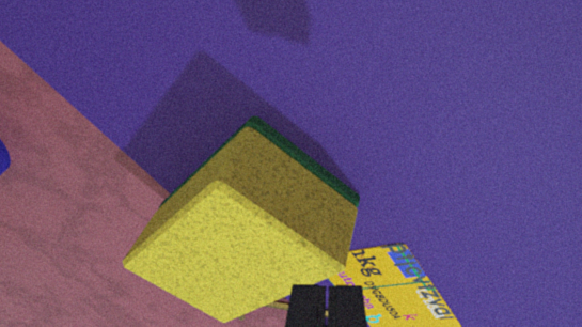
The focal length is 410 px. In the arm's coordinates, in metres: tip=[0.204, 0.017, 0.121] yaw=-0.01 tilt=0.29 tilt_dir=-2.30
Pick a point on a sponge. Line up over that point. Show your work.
Sponge: pixel (248, 227)
Going straight down, the gripper lands at: (363, 143)
Error right in the picture ≈ -0.034 m
Error up in the picture ≈ -0.012 m
Picture right, in the arm's axes = (cos(yaw), sin(yaw)) = (cos(-0.01), sin(-0.01)) = (1.000, -0.010)
Picture up, in the arm's axes = (-sin(yaw), cos(yaw)) = (0.010, 1.000)
Move = error right × picture right + error up × picture up = -0.034 × (1.000, -0.010) + (-0.012) × (0.010, 1.000) = (-0.034, -0.012) m
Goal = tip + move = (0.204, 0.017) + (-0.034, -0.012) = (0.170, 0.005) m
Length of the move = √((-0.034)² + (-0.012)²) = 0.036 m
Lined up before moving (within 0.02 m)? 0.036 ≥ 0.02, so no
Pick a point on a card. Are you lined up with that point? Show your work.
Card: pixel (395, 289)
Going straight down, the gripper lands at: (363, 143)
Error right in the picture ≈ 0.025 m
Error up in the picture ≈ -0.098 m
Picture right, in the arm's axes = (cos(yaw), sin(yaw)) = (cos(-0.01), sin(-0.01)) = (1.000, -0.010)
Picture up, in the arm's axes = (-sin(yaw), cos(yaw)) = (0.010, 1.000)
Move = error right × picture right + error up × picture up = 0.025 × (1.000, -0.010) + (-0.098) × (0.010, 1.000) = (0.024, -0.098) m
Goal = tip + move = (0.204, 0.017) + (0.024, -0.098) = (0.228, -0.081) m
Length of the move = √(0.024² + (-0.098)²) = 0.101 m
Lined up (within 0.02 m)? 0.101 ≥ 0.02, so no
